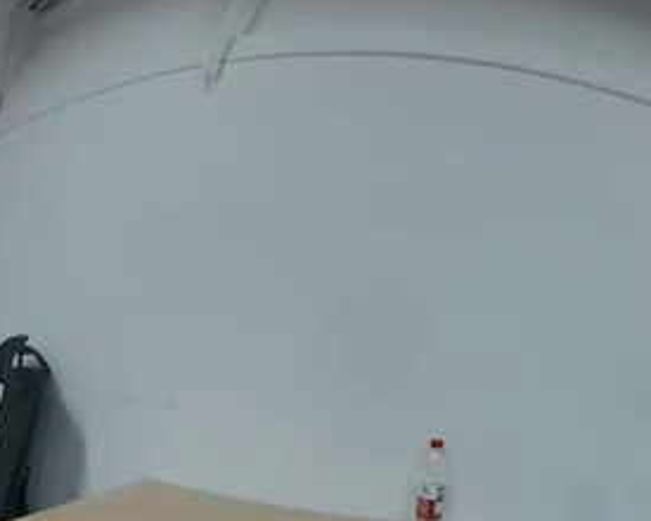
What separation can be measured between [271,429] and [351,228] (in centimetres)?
59.2

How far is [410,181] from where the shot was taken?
1.062 m

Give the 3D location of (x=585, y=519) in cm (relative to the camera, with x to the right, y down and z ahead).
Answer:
(64.3, 66.1, 58.5)

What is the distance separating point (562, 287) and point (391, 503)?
2.475ft

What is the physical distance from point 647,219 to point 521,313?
533 mm

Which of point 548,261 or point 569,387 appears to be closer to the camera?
point 569,387

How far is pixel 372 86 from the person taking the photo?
1229mm

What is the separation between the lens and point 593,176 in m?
0.920

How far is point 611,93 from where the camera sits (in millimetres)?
1012

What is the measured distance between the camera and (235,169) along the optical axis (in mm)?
1252

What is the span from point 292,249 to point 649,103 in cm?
131.7

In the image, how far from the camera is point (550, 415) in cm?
72.1

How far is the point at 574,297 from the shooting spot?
81.1cm

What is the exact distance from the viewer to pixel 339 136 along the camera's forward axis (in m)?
1.185

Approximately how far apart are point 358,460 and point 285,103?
1.145 metres

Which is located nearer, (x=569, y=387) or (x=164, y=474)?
(x=569, y=387)

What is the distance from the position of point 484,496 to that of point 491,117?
1.133m

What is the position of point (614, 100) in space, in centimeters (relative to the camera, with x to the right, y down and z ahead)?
(90.0, -64.3, 99.8)

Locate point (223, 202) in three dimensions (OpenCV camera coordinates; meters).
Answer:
(-0.314, -0.182, 1.220)

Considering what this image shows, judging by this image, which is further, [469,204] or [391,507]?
[469,204]

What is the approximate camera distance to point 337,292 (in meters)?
1.005
